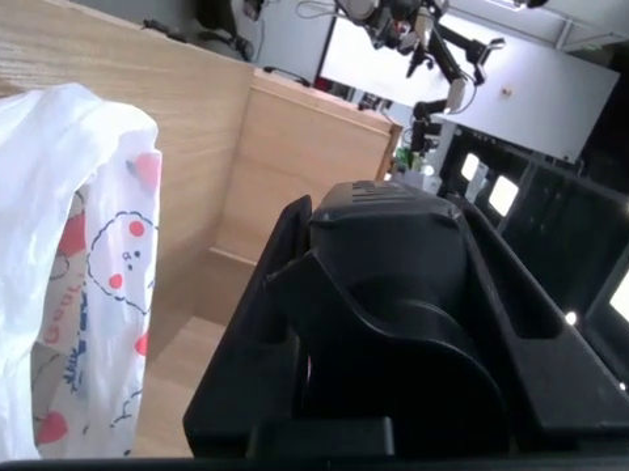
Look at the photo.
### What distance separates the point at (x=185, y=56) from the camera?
Looks like 0.47 metres.

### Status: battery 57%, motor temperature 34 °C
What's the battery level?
57%

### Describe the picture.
A black gripper is seen close up beside a white plastic bag with cartoon prints and a light wooden surface, with robotic equipment and a whiteboard in the background.

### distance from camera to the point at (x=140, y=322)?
Somewhere near 0.34 metres.

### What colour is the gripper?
The gripper is black.

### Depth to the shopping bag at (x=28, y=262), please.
Its depth is about 0.19 metres.

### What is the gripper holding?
nothing that can be seen

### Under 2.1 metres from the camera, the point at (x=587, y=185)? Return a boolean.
false

